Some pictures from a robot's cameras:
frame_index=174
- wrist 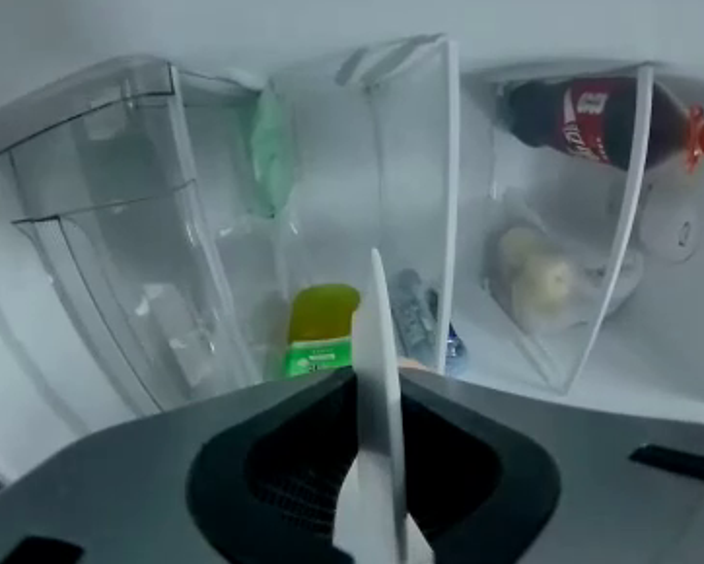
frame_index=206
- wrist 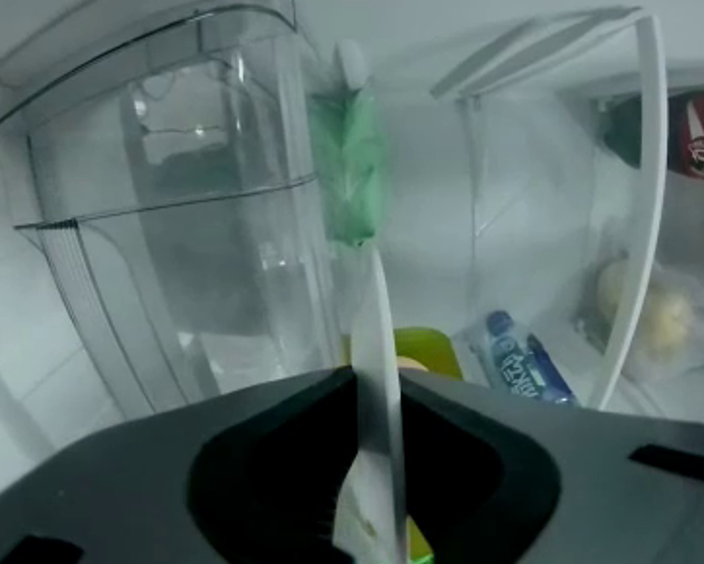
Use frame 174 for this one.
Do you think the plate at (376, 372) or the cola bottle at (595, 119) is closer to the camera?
plate
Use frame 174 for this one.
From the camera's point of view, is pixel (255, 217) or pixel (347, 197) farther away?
pixel (347, 197)
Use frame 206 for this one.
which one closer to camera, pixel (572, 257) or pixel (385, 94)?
pixel (385, 94)
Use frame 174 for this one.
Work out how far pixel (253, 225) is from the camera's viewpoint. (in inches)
14.2
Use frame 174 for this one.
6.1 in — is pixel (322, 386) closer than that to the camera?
Yes.
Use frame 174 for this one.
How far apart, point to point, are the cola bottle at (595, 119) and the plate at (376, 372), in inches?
13.2
